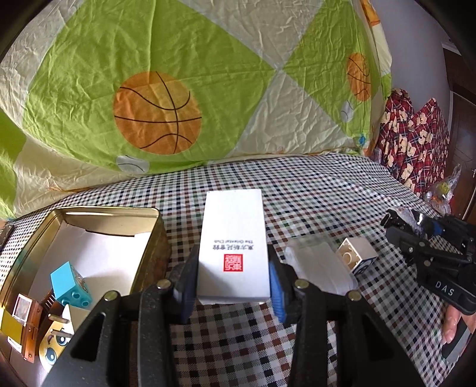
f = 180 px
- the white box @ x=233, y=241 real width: 40mm
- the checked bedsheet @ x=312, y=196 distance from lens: 291mm
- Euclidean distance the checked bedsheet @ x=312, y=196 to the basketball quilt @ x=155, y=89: 323mm
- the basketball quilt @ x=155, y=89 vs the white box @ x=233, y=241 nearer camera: the white box
